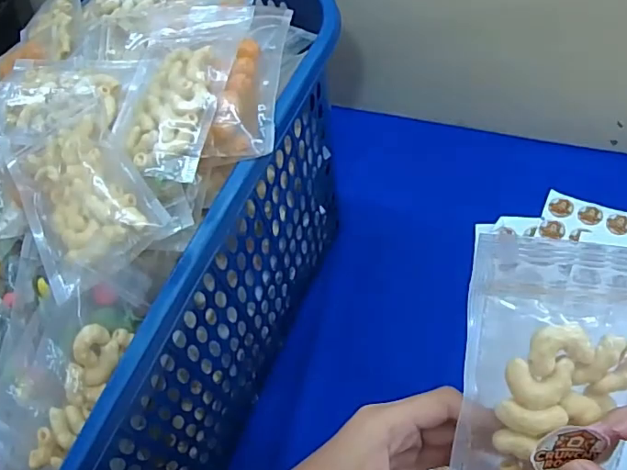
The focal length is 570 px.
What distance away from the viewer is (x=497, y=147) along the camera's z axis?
724 millimetres

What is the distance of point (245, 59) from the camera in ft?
1.422

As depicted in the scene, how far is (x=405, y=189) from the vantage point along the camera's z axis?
71.3cm

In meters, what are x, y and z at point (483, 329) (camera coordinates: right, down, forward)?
(0.067, 0.039, 0.219)

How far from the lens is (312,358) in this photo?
2.037 ft

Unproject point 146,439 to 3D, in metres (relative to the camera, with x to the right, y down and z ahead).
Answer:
(-0.127, 0.146, 0.376)

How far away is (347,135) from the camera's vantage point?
2.577 ft

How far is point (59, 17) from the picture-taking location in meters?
0.539

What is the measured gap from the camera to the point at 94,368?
334 mm

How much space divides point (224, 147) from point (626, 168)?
1.736 feet

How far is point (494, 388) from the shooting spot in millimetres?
220

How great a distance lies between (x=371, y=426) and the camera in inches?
9.33

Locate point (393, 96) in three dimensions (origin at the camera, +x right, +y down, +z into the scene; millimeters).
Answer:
(107, -189, 753)

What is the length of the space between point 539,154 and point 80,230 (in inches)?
22.89
